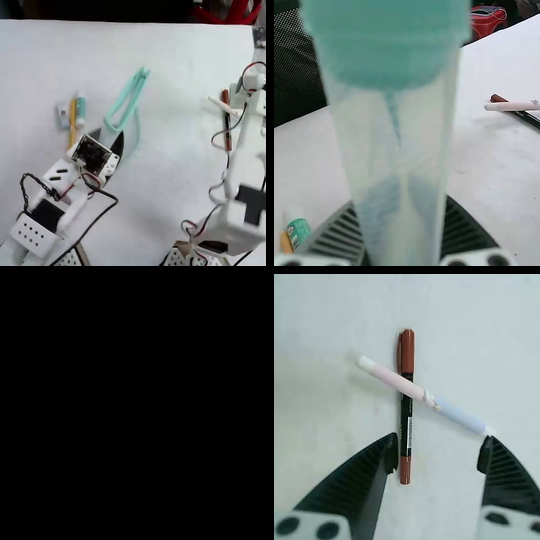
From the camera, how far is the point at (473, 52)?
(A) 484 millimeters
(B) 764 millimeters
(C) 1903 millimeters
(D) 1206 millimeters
A
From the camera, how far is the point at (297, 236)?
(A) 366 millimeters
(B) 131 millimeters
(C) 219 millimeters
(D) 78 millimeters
C
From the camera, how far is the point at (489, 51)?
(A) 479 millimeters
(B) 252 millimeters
A
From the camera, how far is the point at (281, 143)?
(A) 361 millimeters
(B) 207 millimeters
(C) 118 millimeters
A
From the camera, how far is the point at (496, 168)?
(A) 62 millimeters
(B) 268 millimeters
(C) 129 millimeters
B
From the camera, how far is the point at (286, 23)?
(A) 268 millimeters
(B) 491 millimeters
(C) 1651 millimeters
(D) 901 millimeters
B
